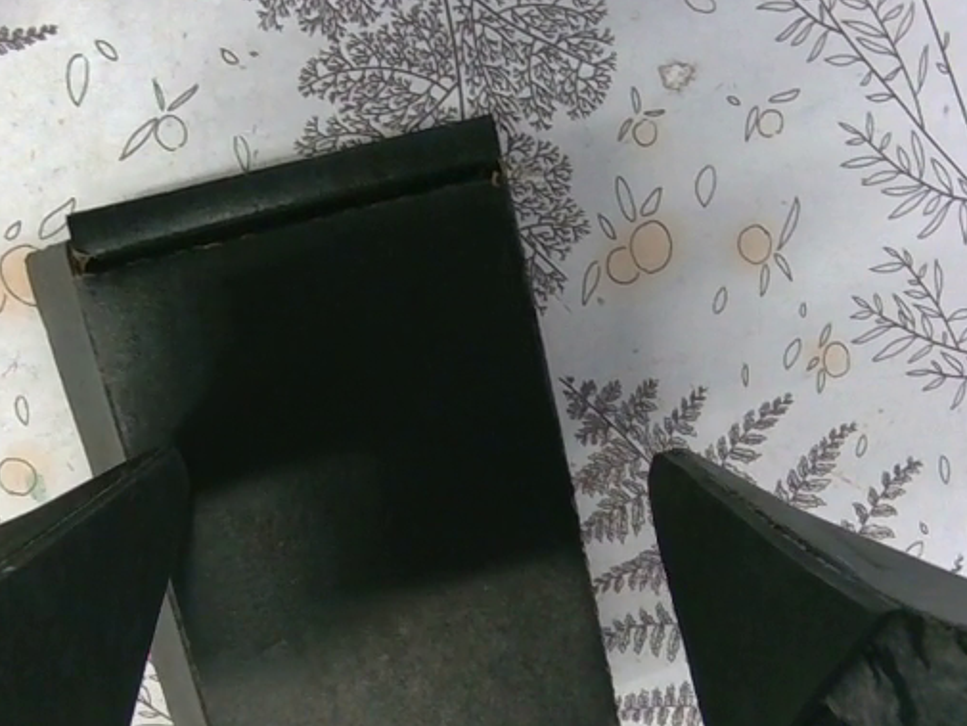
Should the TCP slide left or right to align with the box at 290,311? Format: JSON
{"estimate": "left"}
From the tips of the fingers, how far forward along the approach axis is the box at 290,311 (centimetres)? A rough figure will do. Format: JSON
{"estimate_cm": 2}
